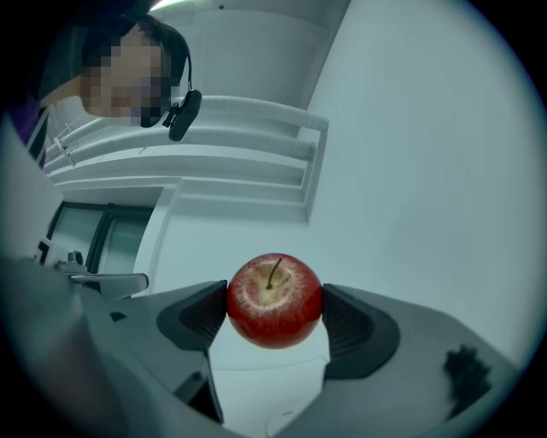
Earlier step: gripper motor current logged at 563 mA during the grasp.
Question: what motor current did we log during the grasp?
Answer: 563 mA

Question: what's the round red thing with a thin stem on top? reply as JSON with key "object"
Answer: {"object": "apple"}

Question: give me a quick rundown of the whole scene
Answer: A gripper with dark finger pads is holding a red apple in front of a pale wall. A person wearing a headset, face pixelated, is at the upper left, with white curved rails and a dark-framed window or door behind. The view is a wide fisheye with dark corners.

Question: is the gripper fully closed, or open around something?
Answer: Partly open, gripping an object

Question: I'd like the distance from the camera to the apple located at column 274, row 299. Measure in centimeters. Tell me briefly.
Answer: Approximately 6.8cm.

